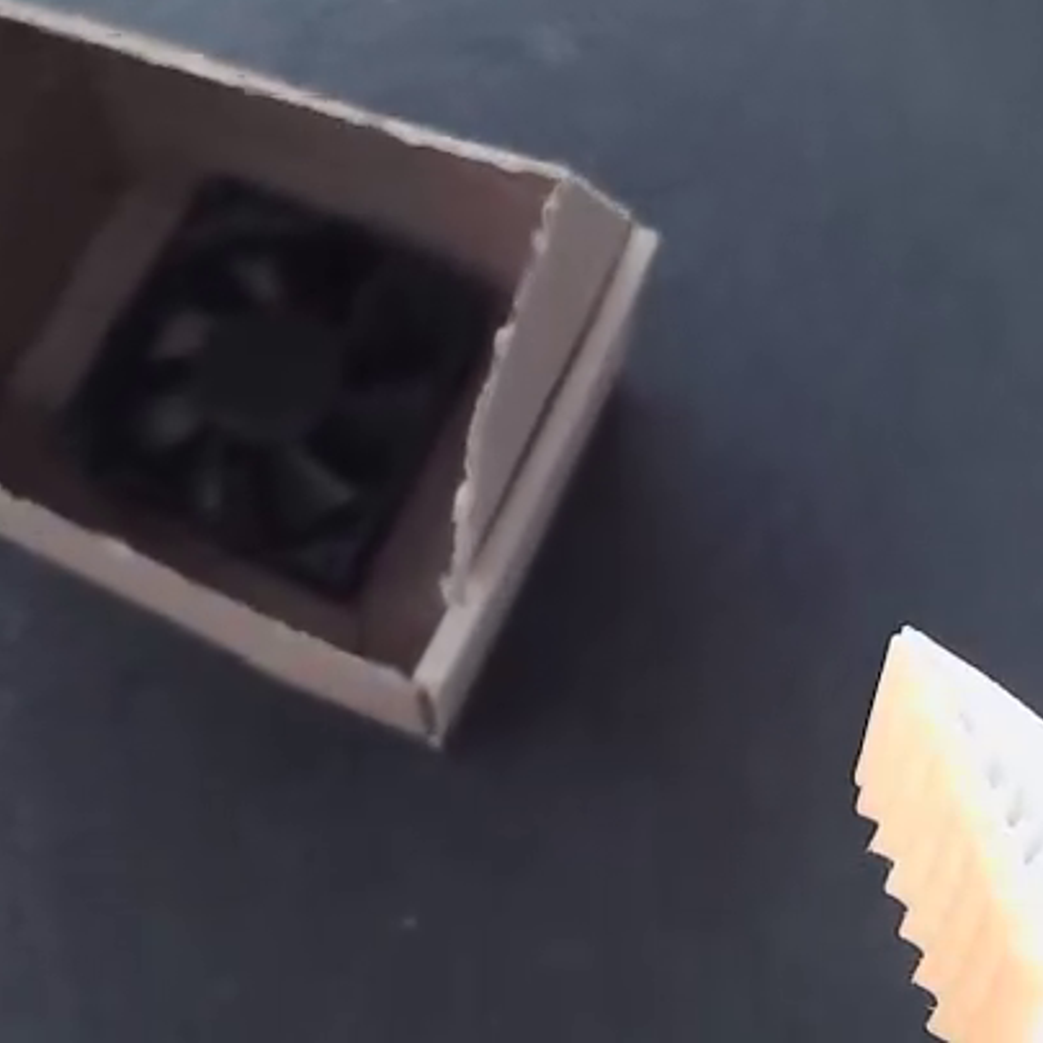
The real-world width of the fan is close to 9.5 centimeters.
